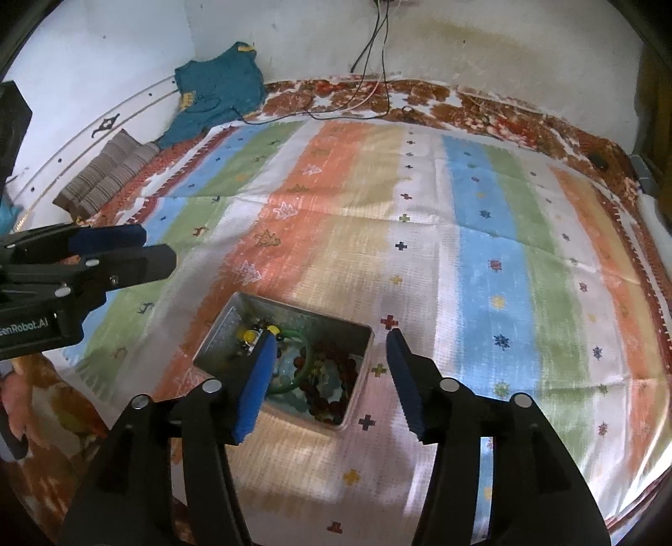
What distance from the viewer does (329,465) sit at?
0.602 feet

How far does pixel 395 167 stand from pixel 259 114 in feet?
1.937

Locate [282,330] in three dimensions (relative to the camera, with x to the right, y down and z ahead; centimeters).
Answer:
(-5.5, 5.8, 26.3)

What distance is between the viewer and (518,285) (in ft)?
0.961

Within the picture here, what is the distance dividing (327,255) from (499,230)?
0.918 feet

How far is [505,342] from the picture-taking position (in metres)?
0.248

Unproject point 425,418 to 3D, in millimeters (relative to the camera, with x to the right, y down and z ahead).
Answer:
(28, 45, 68)

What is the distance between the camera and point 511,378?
219mm

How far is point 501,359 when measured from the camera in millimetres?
235

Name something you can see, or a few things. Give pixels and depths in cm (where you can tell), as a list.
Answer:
- green bangle (308, 357)
- tin (218, 336): 21.8 cm
- striped cushion (108, 177)

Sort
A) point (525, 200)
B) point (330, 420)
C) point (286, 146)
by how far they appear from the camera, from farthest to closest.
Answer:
point (286, 146)
point (525, 200)
point (330, 420)

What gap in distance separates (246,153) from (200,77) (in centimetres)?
70.9

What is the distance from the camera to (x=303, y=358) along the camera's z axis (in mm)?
252

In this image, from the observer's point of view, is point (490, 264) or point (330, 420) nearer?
point (330, 420)

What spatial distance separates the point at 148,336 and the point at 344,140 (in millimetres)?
559

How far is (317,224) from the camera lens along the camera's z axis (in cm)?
38.6

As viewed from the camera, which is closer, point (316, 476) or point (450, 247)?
point (316, 476)

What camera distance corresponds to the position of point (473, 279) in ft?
1.000
